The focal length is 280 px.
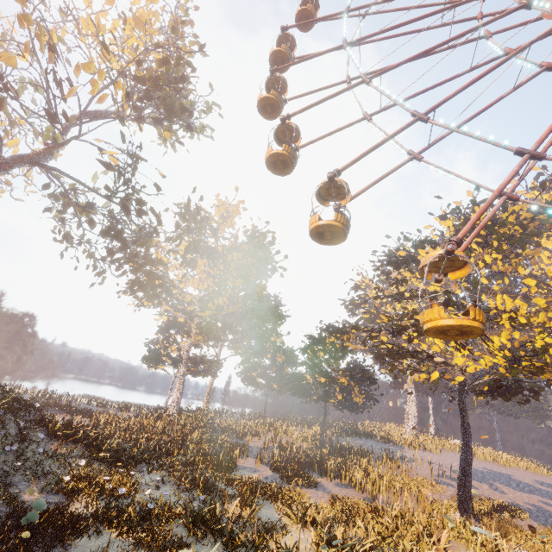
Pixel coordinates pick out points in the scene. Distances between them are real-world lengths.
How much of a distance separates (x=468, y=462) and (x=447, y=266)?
1416 centimetres

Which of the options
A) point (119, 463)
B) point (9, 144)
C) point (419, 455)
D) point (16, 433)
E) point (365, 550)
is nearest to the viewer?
point (365, 550)

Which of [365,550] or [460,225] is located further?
[460,225]

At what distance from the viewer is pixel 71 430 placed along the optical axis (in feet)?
47.7

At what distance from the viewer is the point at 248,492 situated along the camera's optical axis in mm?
13562

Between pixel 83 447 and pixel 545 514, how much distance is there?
29.8m

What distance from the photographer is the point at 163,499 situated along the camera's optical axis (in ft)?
38.3

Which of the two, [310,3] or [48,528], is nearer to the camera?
[48,528]

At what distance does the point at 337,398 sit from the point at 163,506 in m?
16.6

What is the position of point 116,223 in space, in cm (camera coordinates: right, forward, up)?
(-1341, 2327, 440)

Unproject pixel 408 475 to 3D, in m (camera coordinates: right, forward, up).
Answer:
(10.39, 21.66, -15.67)

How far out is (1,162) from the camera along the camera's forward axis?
16438 mm

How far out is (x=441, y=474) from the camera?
24.0 m

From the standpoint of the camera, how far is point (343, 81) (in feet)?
59.3

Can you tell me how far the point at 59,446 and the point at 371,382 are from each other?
74.0ft

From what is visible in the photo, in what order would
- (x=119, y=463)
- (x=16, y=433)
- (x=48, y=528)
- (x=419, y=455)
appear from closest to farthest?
(x=48, y=528)
(x=16, y=433)
(x=119, y=463)
(x=419, y=455)

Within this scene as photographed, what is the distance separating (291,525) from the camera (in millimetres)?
11391

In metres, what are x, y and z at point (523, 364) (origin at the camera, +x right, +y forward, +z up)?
(12.47, 13.88, -4.45)

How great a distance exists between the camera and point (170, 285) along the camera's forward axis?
31.4m

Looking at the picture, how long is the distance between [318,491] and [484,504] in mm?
11146

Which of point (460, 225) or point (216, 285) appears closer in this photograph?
point (460, 225)

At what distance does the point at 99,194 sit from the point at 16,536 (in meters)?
18.0

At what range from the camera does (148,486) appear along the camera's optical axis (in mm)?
12875
